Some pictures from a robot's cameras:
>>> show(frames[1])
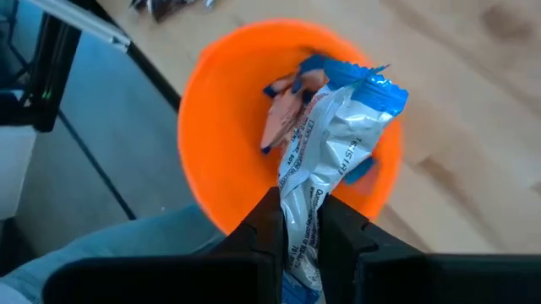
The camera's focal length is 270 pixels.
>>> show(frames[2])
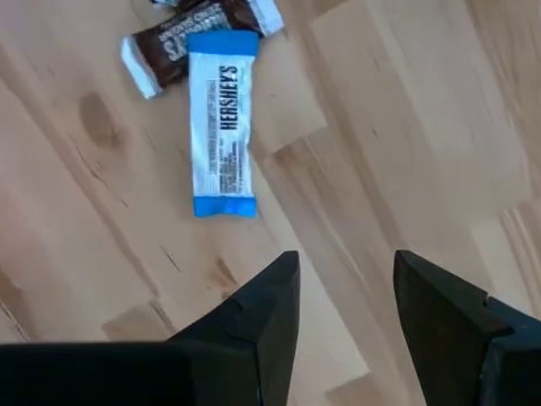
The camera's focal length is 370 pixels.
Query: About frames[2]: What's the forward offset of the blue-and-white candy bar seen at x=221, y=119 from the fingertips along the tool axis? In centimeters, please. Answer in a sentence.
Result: The approach-axis offset between the TCP and the blue-and-white candy bar seen at x=221, y=119 is 8.8 cm.
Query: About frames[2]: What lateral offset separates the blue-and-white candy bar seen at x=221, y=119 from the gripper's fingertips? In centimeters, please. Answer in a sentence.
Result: The side offset from the fingertips to the blue-and-white candy bar seen at x=221, y=119 works out to 5.8 cm to the left.
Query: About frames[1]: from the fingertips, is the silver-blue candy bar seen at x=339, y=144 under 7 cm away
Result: Yes.
